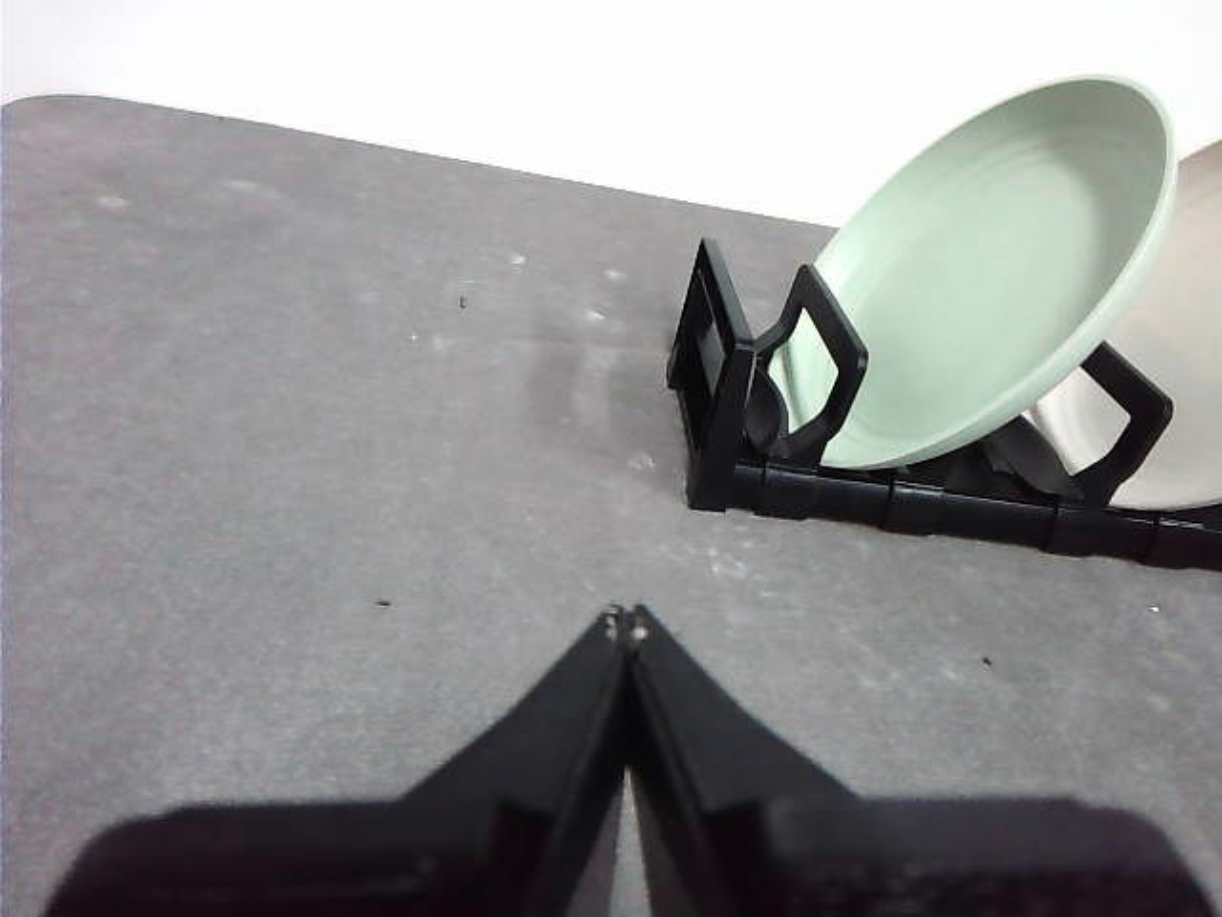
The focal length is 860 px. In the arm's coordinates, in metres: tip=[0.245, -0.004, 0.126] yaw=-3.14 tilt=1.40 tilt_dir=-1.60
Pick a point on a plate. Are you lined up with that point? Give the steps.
Plate: pixel (990, 266)
Spot straight below the gripper: below the picture
Offset right in the picture ≈ 0.165 m
Offset up in the picture ≈ 0.287 m
Picture right, in the arm's axes = (cos(yaw), sin(yaw)) = (cos(-3.14), sin(-3.14)) = (-1.000, -0.002)
Picture up, in the arm's axes = (-sin(yaw), cos(yaw)) = (0.002, -1.000)
Move = offset right × picture right + offset up × picture up = 0.165 × (-1.000, -0.002) + 0.287 × (0.002, -1.000) = (-0.164, -0.287) m
Target = tip + move = (0.245, -0.004) + (-0.164, -0.287) = (0.081, -0.291) m
Length of the move = √((-0.164)² + (-0.287)²) = 0.331 m
Lined up (within 0.02 m)? 0.331 ≥ 0.02, so no
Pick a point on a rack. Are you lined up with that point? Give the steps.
Rack: pixel (1003, 488)
Spot straight below the gripper: below the picture
Offset right in the picture ≈ 0.199 m
Offset up in the picture ≈ 0.255 m
Picture right, in the arm's axes = (cos(yaw), sin(yaw)) = (cos(-3.14), sin(-3.14)) = (-1.000, -0.002)
Picture up, in the arm's axes = (-sin(yaw), cos(yaw)) = (0.002, -1.000)
Move = offset right × picture right + offset up × picture up = 0.199 × (-1.000, -0.002) + 0.255 × (0.002, -1.000) = (-0.198, -0.255) m
Target = tip + move = (0.245, -0.004) + (-0.198, -0.255) = (0.047, -0.259) m
Length of the move = √((-0.198)² + (-0.255)²) = 0.323 m
Lined up (within 0.02 m)? 0.323 ≥ 0.02, so no
